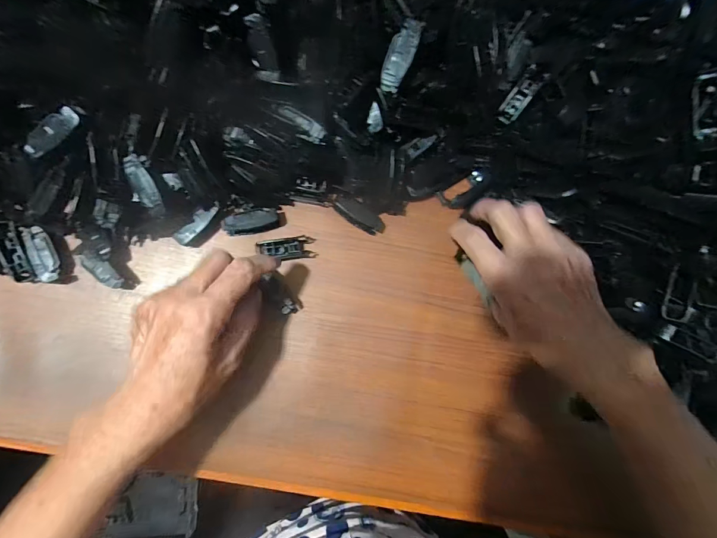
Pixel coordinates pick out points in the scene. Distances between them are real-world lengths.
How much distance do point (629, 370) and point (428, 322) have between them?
14.9 cm

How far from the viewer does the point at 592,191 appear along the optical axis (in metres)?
0.301

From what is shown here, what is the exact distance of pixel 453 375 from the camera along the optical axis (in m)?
0.327

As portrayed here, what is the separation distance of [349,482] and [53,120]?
376 mm

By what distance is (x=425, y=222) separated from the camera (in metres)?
0.341

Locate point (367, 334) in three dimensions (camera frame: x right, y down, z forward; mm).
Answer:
(8, 60, 323)

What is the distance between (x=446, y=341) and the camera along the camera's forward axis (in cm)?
32.5

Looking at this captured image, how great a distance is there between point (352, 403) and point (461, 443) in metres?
0.110

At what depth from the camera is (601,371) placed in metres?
0.228

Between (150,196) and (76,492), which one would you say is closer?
(76,492)

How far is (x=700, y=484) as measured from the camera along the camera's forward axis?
8.62 inches

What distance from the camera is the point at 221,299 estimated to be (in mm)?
227

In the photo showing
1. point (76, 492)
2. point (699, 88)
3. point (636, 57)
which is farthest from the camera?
point (636, 57)

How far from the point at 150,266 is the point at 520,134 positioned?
35.9 cm

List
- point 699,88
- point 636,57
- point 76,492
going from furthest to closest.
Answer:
point 636,57 > point 699,88 > point 76,492

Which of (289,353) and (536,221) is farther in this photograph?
(289,353)

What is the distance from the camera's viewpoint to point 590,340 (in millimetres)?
235

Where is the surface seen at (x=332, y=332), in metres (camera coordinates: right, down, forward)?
(-0.024, 0.059, 0.320)

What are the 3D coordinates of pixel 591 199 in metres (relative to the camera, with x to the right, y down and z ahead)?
(0.204, -0.060, 0.303)

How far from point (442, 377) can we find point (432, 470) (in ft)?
0.283

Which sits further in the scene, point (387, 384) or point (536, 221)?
point (387, 384)

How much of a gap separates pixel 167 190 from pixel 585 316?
0.334 metres

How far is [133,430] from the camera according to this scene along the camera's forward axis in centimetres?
20.7
